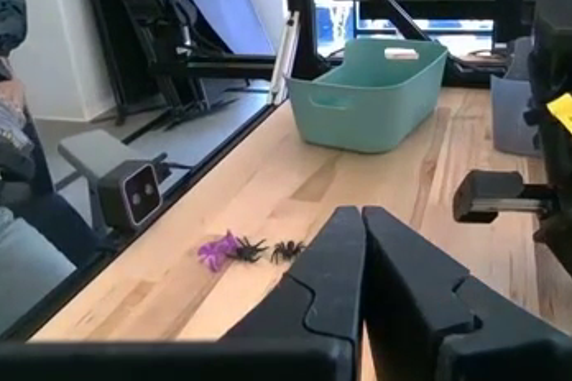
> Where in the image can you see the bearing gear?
Not in frame.
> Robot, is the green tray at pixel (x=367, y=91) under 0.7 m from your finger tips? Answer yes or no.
Yes.
